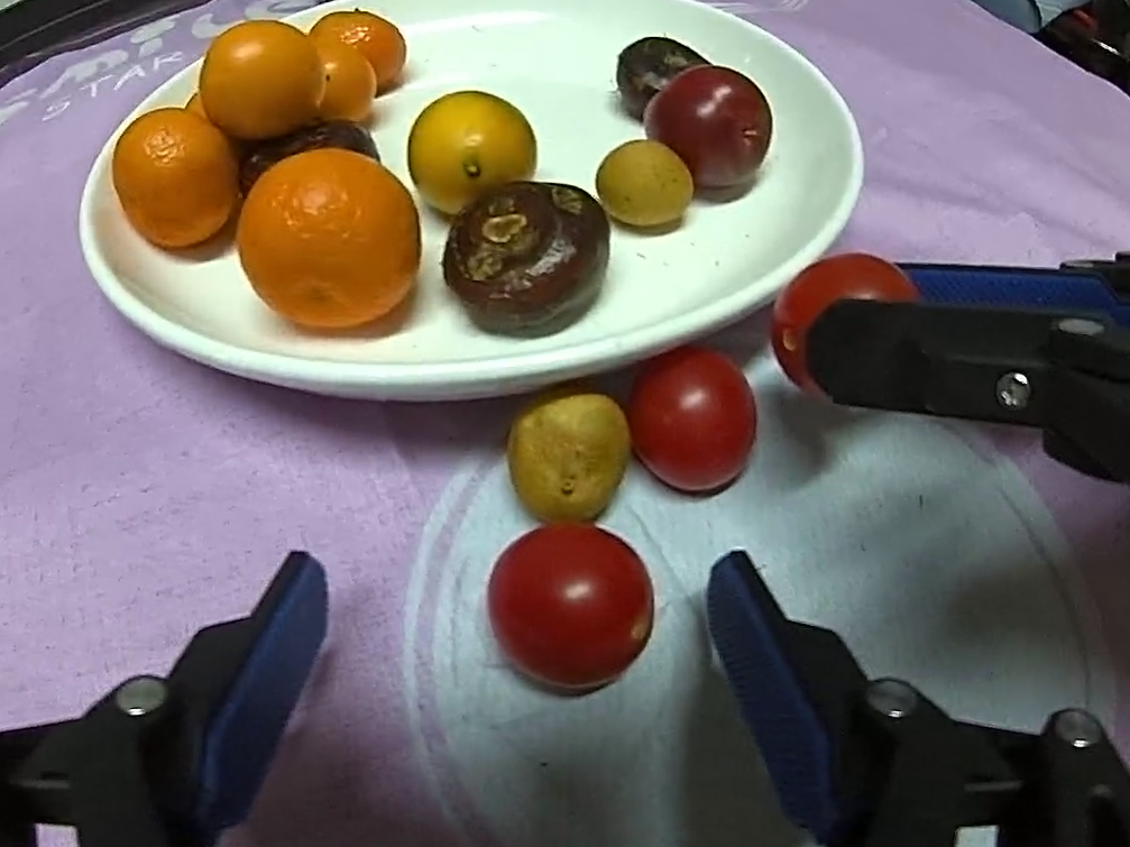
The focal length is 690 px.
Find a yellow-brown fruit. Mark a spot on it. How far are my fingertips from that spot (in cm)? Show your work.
Where the fingertips would meet: pixel (513, 560), depth ≈ 13.1 cm
Yellow-brown fruit: pixel (569, 456), depth ≈ 13.3 cm
Ahead = object depth - fingertip depth = 13.3 - 13.1 = 0.2 cm
Right of the fingertips ≈ 1.1 cm
Down from the fingertips ≈ -2.0 cm
Total distance = √(ahead² + right² + down²) = √(0.2² + 1.1² + (-2.0)²) = 2.3 cm
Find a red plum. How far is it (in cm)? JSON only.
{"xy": [709, 125], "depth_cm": 18.6}
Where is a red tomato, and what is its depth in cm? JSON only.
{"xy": [569, 607], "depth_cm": 10.9}
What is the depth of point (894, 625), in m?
0.124
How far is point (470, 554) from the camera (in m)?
0.142
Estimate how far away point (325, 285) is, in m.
0.151
